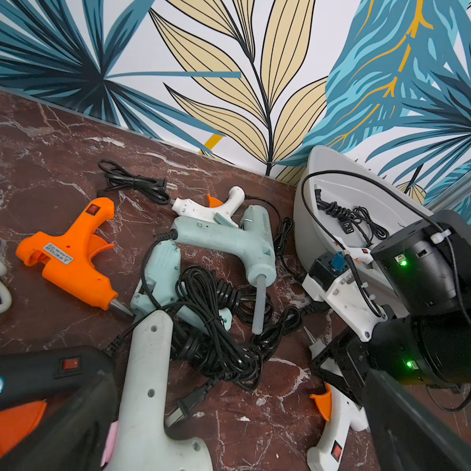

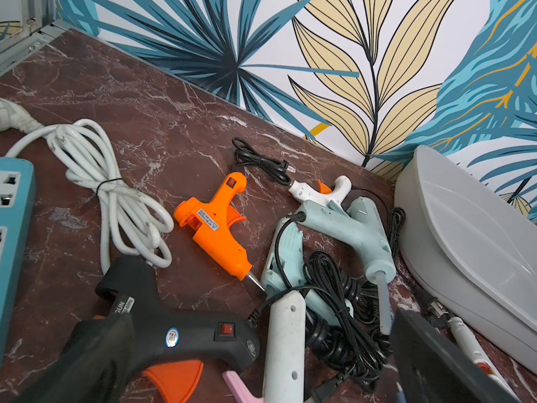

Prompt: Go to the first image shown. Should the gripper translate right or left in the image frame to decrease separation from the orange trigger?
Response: left

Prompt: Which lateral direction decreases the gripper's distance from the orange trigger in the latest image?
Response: left

